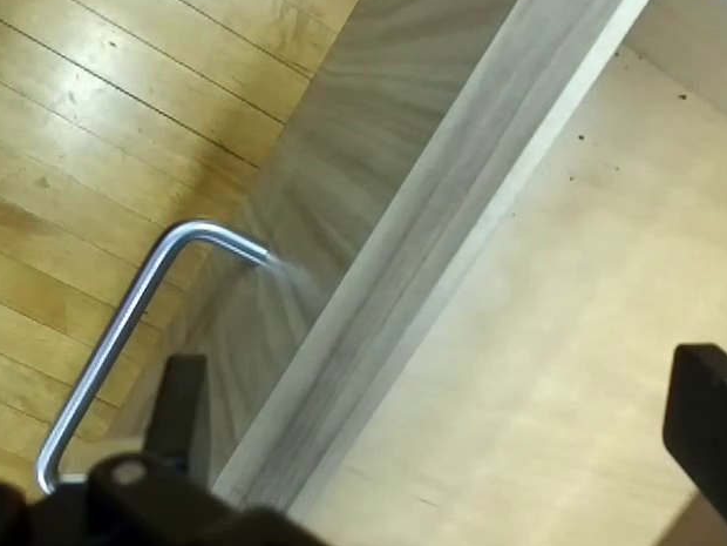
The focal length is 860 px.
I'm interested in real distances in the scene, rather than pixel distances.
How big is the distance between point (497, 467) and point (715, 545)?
10.5 centimetres

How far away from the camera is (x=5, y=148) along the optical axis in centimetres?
97.0

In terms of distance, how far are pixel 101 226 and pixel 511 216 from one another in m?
0.802

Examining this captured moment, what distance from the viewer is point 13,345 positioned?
1041mm

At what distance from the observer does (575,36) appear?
183 millimetres

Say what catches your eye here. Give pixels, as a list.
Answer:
- metal handle [122, 322]

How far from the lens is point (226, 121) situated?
3.355ft

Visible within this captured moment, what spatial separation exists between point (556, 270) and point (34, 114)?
807 mm

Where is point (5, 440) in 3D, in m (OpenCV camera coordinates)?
(-0.466, 0.219, 1.074)

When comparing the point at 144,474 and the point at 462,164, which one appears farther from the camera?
the point at 462,164

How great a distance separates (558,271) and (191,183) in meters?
0.771

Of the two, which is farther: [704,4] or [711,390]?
[704,4]

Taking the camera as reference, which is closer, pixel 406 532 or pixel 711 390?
pixel 711 390

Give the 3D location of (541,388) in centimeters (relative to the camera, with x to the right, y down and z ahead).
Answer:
(6.7, 4.4, 33.7)

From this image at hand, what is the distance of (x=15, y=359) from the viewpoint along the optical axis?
3.434 ft

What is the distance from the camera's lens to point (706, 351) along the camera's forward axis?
6.21 inches

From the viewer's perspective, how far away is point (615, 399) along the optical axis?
0.345 meters

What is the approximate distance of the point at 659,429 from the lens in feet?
1.157
